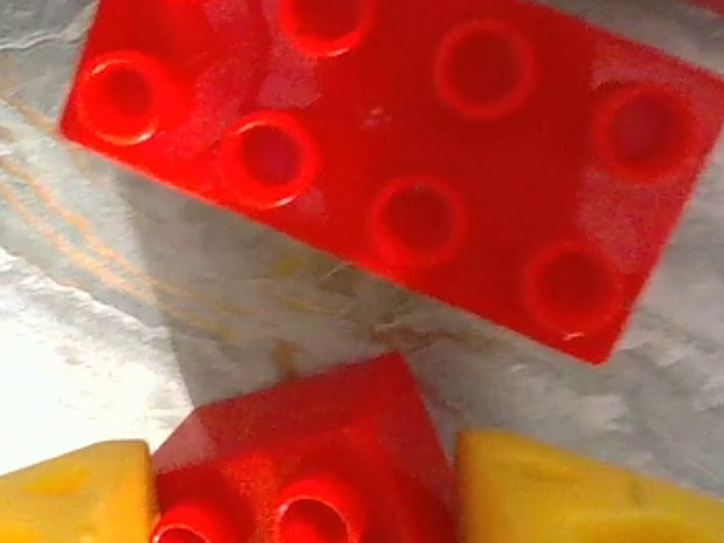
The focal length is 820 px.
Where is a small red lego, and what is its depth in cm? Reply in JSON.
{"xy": [303, 535], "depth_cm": 8.2}
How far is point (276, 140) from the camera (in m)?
0.08
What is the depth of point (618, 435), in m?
0.10
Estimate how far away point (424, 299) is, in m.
0.10
